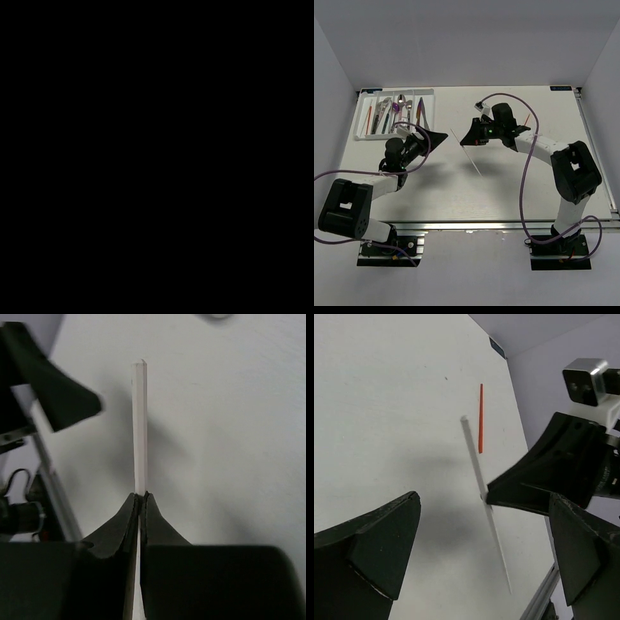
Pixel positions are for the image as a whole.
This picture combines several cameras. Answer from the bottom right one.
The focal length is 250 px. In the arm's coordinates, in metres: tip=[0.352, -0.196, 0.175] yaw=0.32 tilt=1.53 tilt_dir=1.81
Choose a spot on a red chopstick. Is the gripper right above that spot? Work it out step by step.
Red chopstick: pixel (480, 419)
Where the gripper would land: (322, 538)
Gap right in the image: about 0.213 m
Gap up in the image: about 0.324 m
Image right, in the arm's axes = (cos(yaw), sin(yaw)) = (cos(0.32), sin(0.32)) = (0.949, 0.315)
Image up, in the arm's axes = (-sin(yaw), cos(yaw)) = (-0.315, 0.949)
Move = gap right * image right + gap up * image up = 0.213 * (0.949, 0.315) + 0.324 * (-0.315, 0.949) = (0.100, 0.375) m
Target = tip + move = (0.352, -0.196) + (0.100, 0.375) = (0.452, 0.179) m
Distance to move = sqrt(0.100^2 + 0.375^2) = 0.388 m
Lined up (within 0.02 m)? 0.388 >= 0.02, so no
